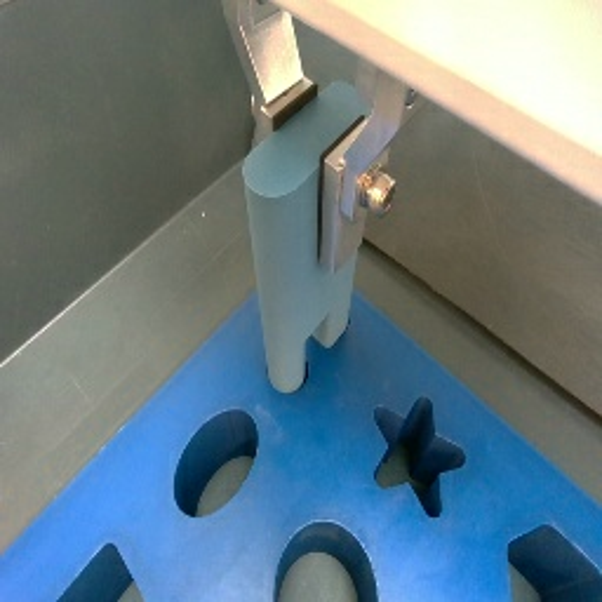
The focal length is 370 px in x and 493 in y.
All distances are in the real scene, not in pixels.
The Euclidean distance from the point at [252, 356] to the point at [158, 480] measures 6.7 cm.
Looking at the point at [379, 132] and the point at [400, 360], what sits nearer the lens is the point at [379, 132].
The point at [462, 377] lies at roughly 25.6 cm from the camera.
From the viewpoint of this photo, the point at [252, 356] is 20.7 cm away.
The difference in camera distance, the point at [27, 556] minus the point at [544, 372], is -9.2 cm.
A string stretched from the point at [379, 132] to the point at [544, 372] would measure 22.0 cm.
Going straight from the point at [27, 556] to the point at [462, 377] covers 25.7 cm.
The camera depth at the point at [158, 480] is 17.4 cm.
